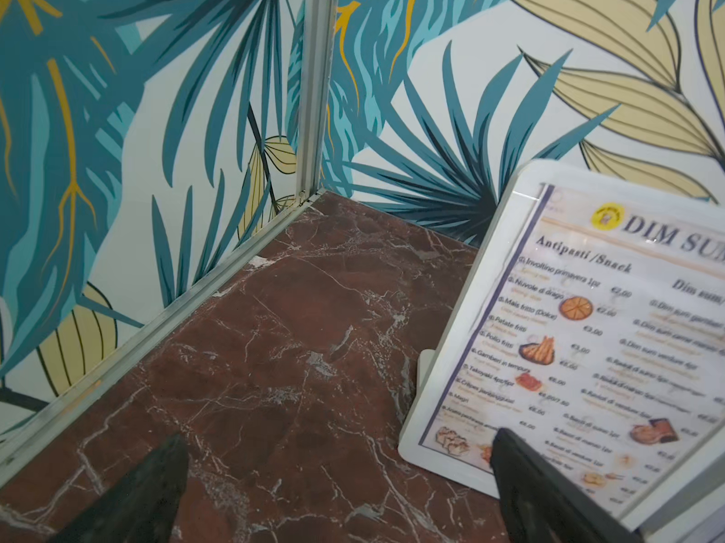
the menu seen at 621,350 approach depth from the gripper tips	73 millimeters.
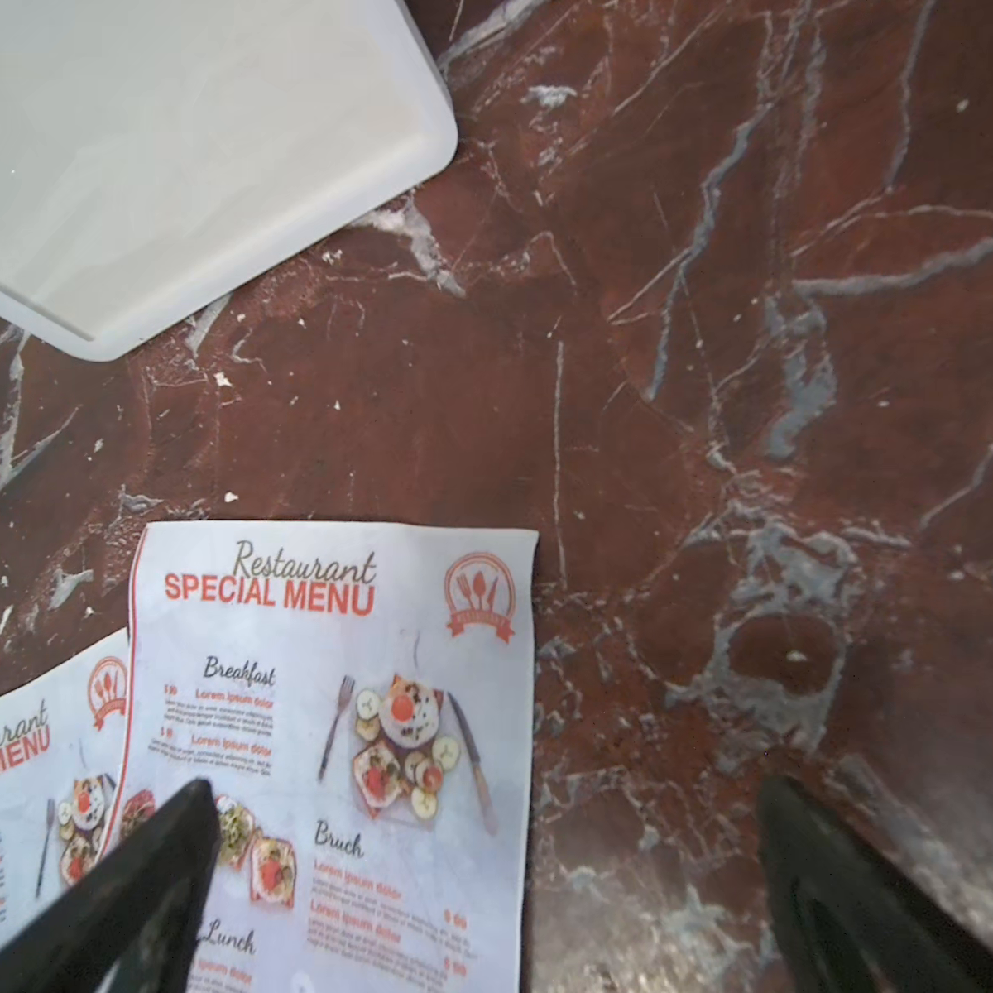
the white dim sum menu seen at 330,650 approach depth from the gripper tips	63 millimeters.
